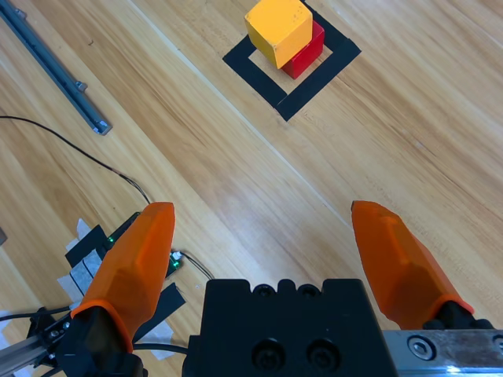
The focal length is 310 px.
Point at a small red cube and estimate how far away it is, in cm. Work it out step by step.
Pixel: (297, 64)
Opposite edges: (291, 76), (322, 29)
Size in pixels = sqrt((322 - 291)^2 + (76 - 29)^2) = 56 px
Actual size: about 5.0 cm
Distance = focal length * actual size / size in pixels = 310 * 5.0 / 56 = 27.7 cm
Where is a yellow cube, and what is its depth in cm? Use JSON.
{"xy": [278, 23], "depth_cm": 24.3}
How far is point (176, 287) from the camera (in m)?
0.325
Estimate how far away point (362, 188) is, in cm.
29.7
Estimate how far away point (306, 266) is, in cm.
30.2
